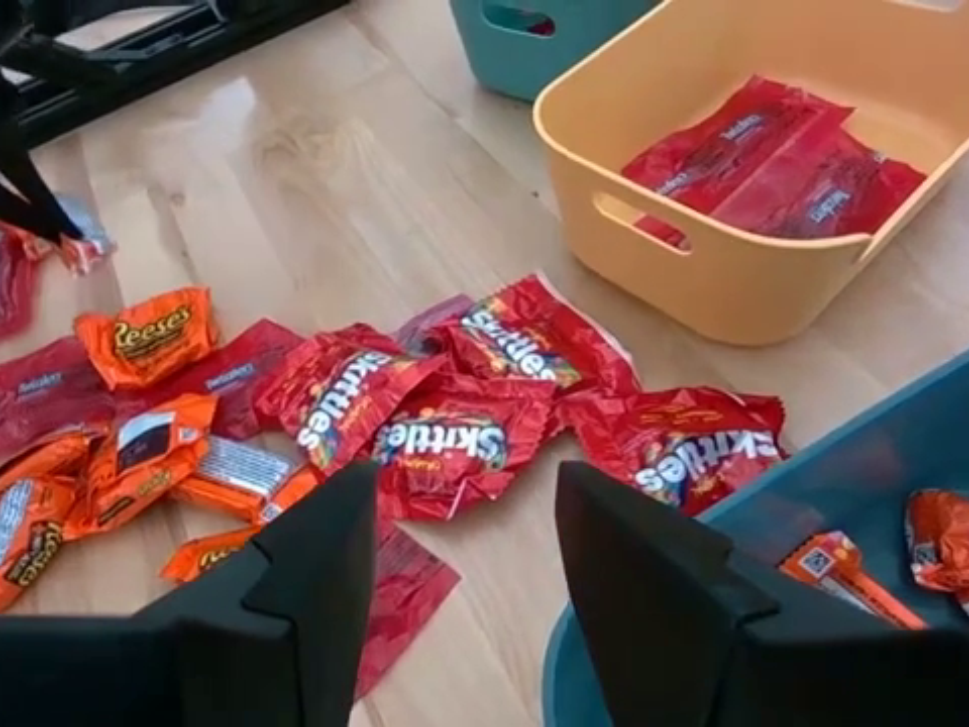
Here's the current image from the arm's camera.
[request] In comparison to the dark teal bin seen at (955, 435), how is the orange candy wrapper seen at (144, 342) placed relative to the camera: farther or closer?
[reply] Farther.
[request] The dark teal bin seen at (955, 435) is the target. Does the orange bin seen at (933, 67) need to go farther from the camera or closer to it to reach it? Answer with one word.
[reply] Closer.
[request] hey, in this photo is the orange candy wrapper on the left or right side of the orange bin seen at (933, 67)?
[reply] Left.
